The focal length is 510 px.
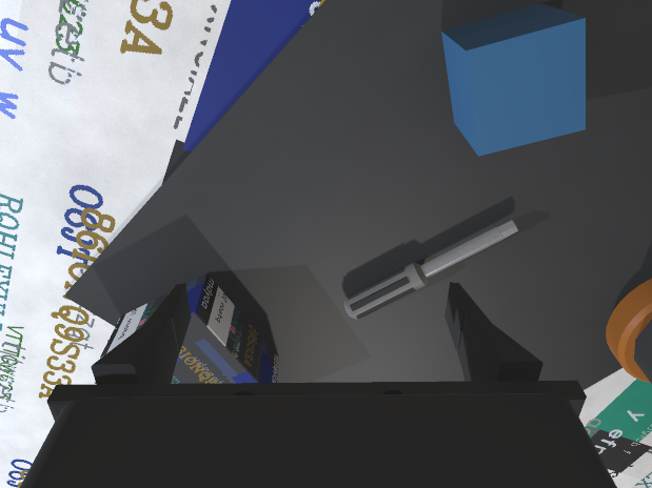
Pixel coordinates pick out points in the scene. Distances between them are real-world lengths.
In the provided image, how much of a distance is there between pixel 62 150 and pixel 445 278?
24.4 centimetres

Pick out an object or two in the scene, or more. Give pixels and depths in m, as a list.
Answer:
- screwdriver [418,273]: 0.316 m
- cube [517,77]: 0.220 m
- box [209,340]: 0.307 m

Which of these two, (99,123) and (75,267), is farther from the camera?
(75,267)

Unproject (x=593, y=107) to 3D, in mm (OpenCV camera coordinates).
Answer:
(145, -74, 278)

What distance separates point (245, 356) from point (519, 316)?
0.618ft

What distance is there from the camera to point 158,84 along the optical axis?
27.0cm

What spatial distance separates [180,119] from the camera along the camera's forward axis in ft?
0.92

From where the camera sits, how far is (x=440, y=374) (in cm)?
38.3

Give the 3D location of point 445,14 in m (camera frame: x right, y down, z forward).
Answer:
(0.059, -0.113, 0.252)

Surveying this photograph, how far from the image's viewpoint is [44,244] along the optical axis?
32.0 cm

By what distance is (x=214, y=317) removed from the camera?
1.027 ft

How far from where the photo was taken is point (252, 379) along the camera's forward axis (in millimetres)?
325

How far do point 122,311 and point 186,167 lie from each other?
0.393ft

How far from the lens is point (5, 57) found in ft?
0.86

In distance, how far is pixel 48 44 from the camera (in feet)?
0.85

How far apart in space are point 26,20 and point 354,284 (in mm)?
232
